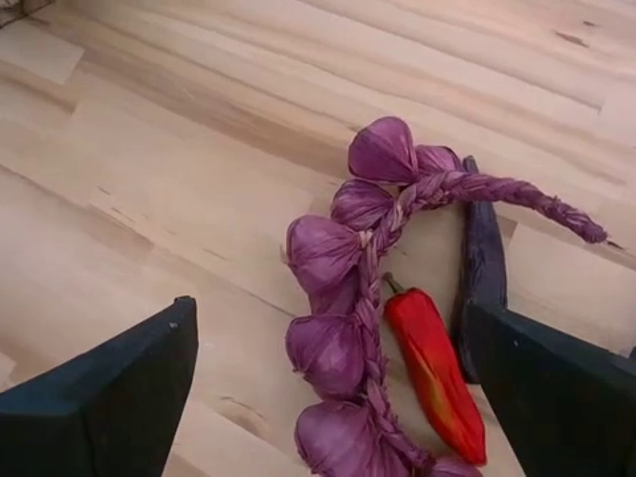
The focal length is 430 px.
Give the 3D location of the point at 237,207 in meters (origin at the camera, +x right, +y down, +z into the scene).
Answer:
(-0.068, -0.026, 0.358)

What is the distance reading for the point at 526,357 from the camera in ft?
0.28

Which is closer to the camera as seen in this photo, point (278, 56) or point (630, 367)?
point (630, 367)

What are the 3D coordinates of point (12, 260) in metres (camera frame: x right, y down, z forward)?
(-0.270, 0.019, 0.363)

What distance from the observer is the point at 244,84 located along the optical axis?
1.258 feet

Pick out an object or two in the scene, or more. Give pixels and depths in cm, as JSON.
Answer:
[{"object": "red chili", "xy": [433, 365], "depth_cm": 29.0}, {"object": "dark eggplant", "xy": [484, 259], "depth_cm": 30.8}]

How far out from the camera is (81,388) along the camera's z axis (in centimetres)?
6.0

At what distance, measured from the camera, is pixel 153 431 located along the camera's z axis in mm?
78

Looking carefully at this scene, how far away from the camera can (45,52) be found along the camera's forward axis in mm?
409

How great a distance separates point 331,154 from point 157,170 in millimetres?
154

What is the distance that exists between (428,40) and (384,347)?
10.43 inches

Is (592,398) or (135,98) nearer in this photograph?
(592,398)

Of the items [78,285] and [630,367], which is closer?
[630,367]

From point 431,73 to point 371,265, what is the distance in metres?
0.20

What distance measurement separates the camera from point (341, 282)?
0.29m

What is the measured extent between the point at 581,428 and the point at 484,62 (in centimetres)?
36.3

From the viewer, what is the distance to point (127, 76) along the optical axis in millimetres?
396

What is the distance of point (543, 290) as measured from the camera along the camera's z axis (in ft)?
1.06
